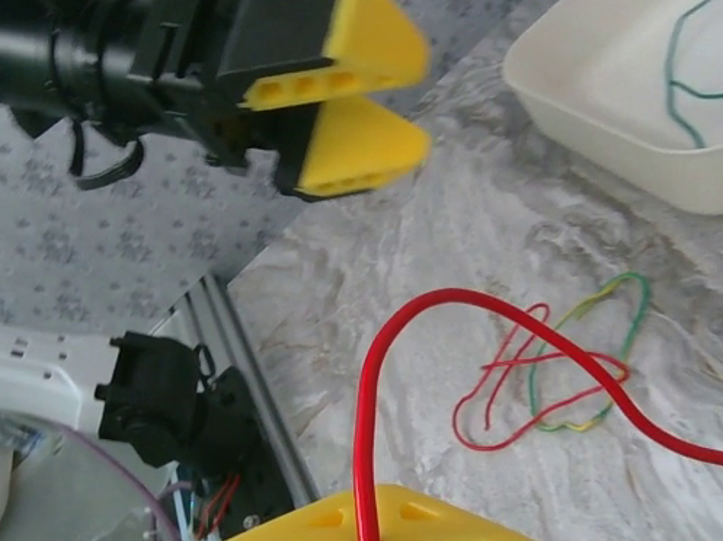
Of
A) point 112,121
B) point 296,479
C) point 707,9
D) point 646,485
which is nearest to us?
point 112,121

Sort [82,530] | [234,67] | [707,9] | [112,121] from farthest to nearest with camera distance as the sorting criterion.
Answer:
[82,530], [707,9], [112,121], [234,67]

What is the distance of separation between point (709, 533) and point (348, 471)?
9.74 inches

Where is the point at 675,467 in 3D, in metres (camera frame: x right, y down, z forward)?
(0.175, 0.110, 0.307)

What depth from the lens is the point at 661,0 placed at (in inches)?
20.81

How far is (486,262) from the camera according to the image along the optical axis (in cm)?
48.4

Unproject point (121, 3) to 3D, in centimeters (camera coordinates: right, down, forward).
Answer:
(-9.6, -10.7, 23.2)

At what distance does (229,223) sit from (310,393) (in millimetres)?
325

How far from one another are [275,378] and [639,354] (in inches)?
13.18

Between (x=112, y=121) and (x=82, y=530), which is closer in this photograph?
(x=112, y=121)

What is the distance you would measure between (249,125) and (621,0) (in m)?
0.430

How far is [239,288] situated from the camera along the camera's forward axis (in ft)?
2.305

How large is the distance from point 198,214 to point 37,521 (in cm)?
42.2

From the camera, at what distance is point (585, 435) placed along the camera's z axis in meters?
0.348

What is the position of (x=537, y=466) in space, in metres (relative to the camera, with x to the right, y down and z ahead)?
(0.112, 0.125, 0.354)

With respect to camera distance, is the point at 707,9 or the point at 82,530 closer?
the point at 707,9

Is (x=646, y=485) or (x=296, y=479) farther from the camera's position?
(x=296, y=479)

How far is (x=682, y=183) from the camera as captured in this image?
0.362m

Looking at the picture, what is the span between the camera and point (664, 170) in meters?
0.362

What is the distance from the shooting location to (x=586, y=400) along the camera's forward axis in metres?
0.361

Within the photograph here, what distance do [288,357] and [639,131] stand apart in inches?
14.70

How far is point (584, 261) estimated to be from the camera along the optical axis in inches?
16.79

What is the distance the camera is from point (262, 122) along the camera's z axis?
27.1cm
